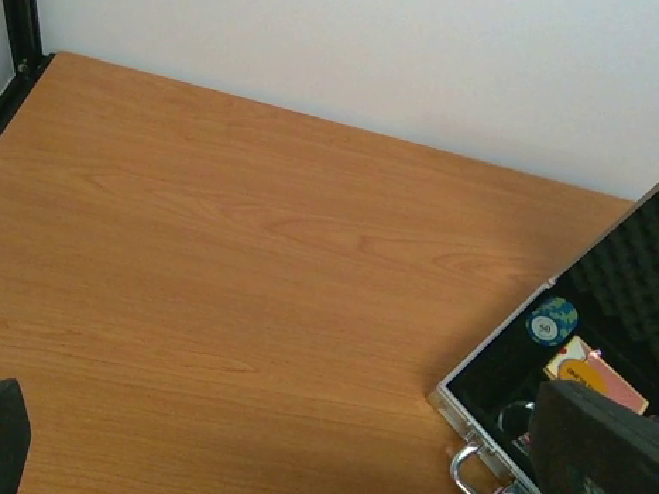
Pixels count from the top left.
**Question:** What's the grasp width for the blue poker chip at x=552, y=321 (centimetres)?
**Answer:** roughly 5.6 centimetres

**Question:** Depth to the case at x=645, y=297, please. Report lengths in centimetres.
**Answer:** roughly 52.5 centimetres

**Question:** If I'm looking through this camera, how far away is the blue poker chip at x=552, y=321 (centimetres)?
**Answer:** roughly 58.0 centimetres

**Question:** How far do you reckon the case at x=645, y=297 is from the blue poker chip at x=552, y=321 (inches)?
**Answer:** roughly 3.5 inches

